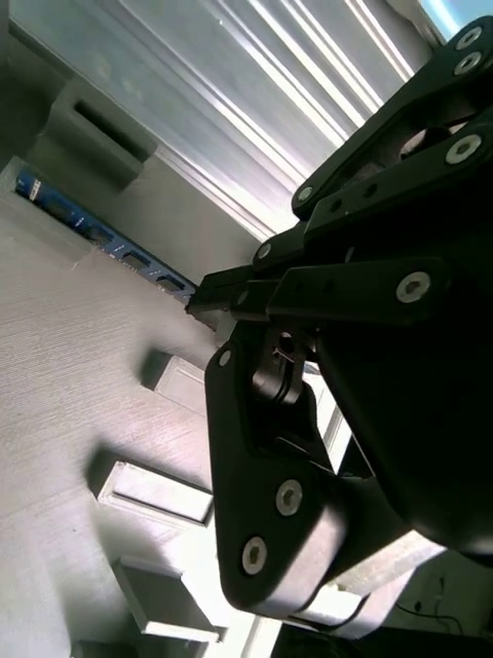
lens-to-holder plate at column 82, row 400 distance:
16 cm
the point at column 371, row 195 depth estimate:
9 cm
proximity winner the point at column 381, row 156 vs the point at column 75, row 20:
the point at column 381, row 156
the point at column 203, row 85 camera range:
19 cm
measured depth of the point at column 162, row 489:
17 cm
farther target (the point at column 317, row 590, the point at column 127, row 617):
the point at column 127, row 617
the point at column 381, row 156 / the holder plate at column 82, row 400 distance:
14 cm
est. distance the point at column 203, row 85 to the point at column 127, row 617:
25 cm
